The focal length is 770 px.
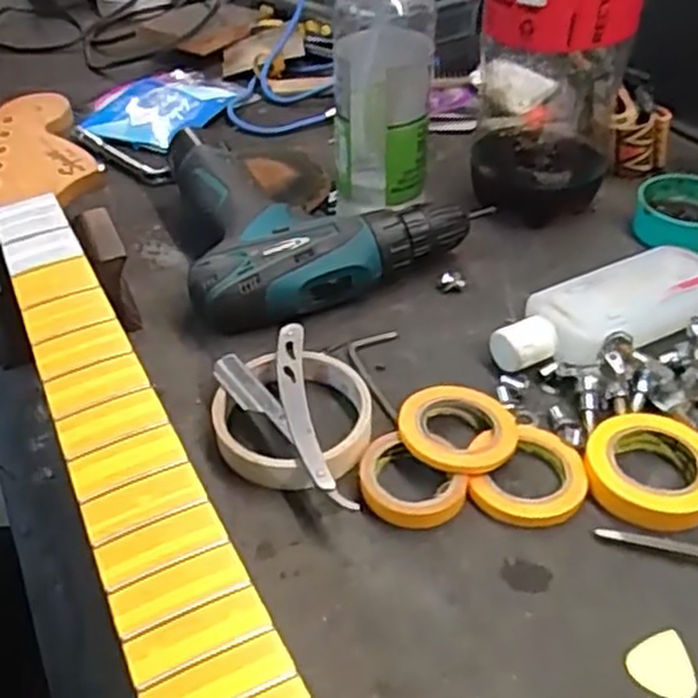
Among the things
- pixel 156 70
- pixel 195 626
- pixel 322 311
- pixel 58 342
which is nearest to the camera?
pixel 195 626

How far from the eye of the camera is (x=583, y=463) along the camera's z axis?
1.318ft

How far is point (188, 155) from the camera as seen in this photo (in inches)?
21.64

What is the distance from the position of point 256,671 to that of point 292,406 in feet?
0.542

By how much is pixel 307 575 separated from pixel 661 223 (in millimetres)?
340

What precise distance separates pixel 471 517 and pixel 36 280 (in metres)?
0.265

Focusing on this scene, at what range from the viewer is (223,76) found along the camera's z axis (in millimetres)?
783

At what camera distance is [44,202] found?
475 millimetres

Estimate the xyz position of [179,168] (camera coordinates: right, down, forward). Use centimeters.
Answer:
(-12.7, -13.4, 56.2)

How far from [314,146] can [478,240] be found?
18.5 cm

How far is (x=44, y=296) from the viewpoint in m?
0.405

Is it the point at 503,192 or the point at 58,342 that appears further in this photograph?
the point at 503,192

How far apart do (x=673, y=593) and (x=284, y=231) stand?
290 millimetres

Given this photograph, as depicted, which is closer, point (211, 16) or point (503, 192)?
point (503, 192)

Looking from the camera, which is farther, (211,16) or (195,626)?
(211,16)

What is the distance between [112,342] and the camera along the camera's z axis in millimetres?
380

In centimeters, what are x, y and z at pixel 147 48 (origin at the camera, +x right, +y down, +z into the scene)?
(-21.9, -32.6, 81.4)

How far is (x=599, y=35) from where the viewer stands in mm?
467

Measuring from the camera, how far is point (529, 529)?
0.381 m

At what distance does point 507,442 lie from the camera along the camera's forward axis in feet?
1.320

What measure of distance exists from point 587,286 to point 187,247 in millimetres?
277

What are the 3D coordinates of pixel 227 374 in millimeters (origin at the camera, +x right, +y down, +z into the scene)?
(-69, 14, 430)

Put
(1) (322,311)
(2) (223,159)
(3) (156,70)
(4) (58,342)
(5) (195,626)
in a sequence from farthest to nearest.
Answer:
(3) (156,70)
(2) (223,159)
(1) (322,311)
(4) (58,342)
(5) (195,626)
